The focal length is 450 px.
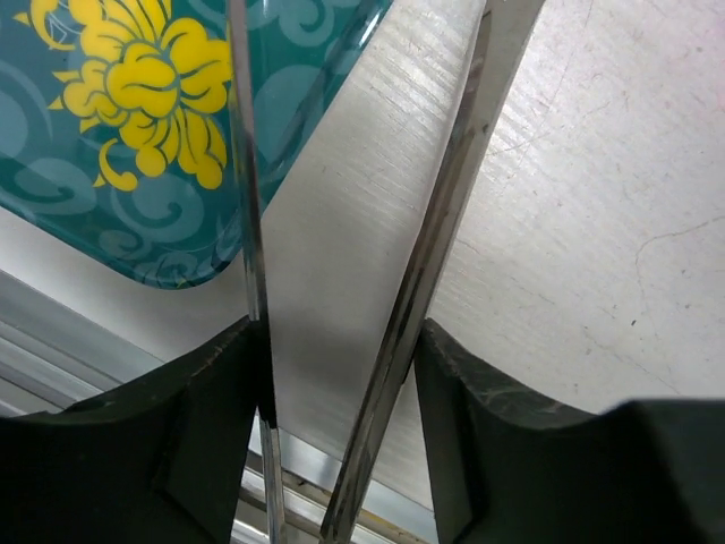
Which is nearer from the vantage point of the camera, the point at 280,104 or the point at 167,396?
the point at 167,396

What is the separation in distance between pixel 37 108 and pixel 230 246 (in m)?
0.068

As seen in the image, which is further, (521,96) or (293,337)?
(293,337)

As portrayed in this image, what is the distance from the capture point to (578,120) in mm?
130

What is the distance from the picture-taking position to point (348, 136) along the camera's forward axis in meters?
0.132

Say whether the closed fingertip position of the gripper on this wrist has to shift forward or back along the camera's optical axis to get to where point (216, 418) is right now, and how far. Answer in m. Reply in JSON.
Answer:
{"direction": "back", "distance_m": 0.049}

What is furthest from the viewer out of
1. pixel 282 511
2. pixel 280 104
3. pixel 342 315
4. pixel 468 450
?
pixel 282 511

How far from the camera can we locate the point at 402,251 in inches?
5.65

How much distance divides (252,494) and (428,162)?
0.152 meters

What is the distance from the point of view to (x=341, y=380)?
0.523 ft

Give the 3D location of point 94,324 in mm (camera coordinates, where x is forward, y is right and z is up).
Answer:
(159, -93, -17)

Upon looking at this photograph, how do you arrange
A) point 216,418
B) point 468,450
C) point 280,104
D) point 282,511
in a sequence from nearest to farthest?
point 468,450 < point 216,418 < point 280,104 < point 282,511

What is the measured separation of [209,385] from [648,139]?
14.0cm

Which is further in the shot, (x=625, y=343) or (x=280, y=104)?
(x=625, y=343)

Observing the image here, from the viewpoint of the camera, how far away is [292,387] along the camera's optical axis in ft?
0.527

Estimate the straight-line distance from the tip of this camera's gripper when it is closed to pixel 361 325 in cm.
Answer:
0.8

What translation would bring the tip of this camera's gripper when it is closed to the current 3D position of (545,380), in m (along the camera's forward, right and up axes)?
(0.009, 0.074, -0.020)

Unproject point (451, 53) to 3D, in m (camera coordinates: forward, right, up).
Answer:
(0.125, 0.027, 0.063)

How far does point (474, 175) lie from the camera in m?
0.135

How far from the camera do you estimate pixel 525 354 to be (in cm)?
15.5

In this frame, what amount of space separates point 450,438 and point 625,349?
98 millimetres

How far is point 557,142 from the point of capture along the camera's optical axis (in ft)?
0.433

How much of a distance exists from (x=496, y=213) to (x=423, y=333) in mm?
45

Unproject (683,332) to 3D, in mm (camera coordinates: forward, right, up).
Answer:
(151, 113, -19)

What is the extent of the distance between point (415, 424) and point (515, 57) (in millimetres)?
126

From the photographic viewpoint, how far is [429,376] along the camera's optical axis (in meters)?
0.116

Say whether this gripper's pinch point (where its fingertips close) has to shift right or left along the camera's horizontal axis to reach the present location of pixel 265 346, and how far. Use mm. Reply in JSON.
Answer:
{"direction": "left", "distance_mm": 25}
